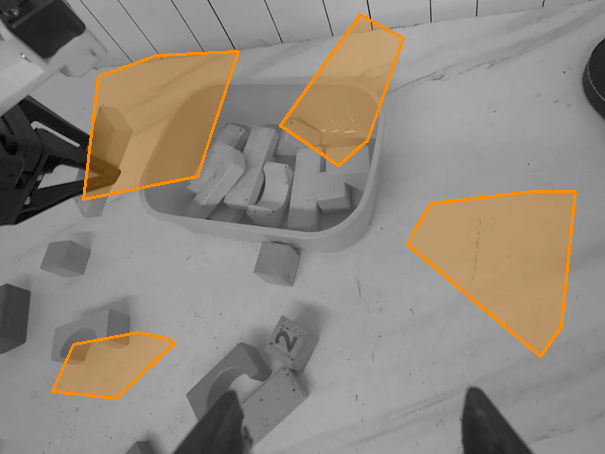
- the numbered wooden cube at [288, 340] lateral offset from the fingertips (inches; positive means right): -2
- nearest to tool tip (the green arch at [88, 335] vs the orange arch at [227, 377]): orange arch
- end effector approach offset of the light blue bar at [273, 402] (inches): 6
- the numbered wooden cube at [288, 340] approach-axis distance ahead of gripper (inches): 7
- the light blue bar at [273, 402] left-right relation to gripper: left
